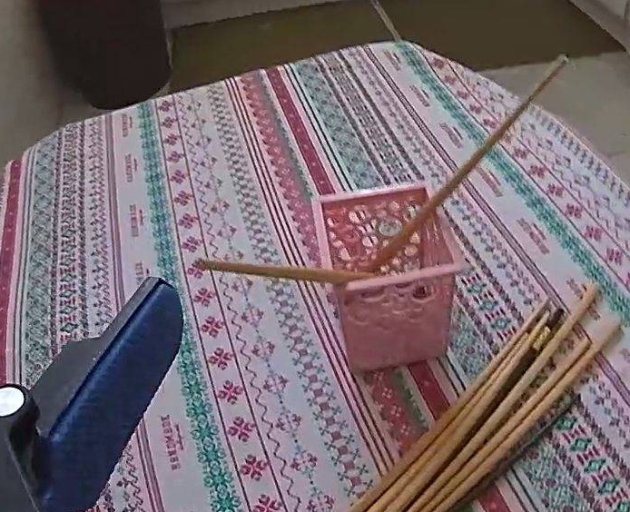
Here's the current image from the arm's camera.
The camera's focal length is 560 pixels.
Which would the camera see as farther away: the spot at pixel (267, 65) or the spot at pixel (41, 38)?
the spot at pixel (267, 65)
As seen in the photo, which lies farther from the camera: the spot at pixel (566, 382) or the spot at pixel (108, 129)?
the spot at pixel (108, 129)
Is the spot at pixel (556, 5) or is the spot at pixel (497, 200) the farther one from the camera?
the spot at pixel (556, 5)
So is the spot at pixel (181, 81) further from the camera than 2200 mm, would you say? Reply YES or NO.
NO
